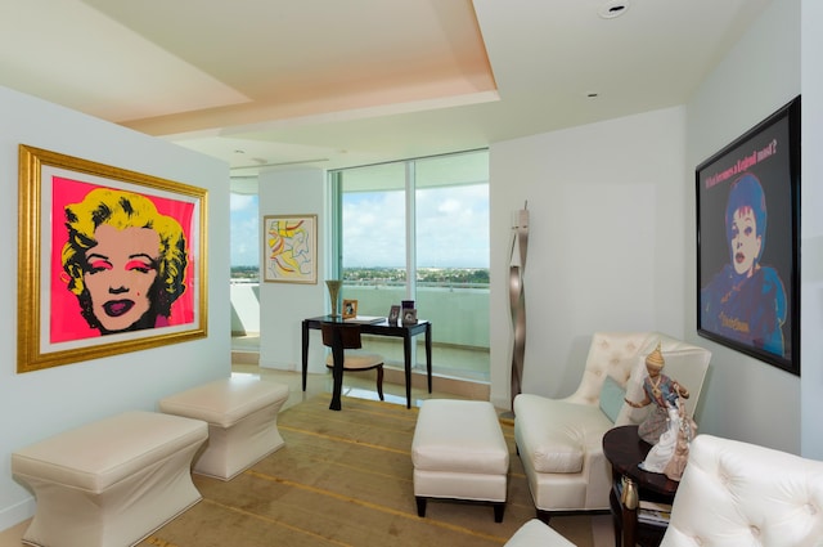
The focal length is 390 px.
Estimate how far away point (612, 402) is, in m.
2.348
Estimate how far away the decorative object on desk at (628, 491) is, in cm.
151.1
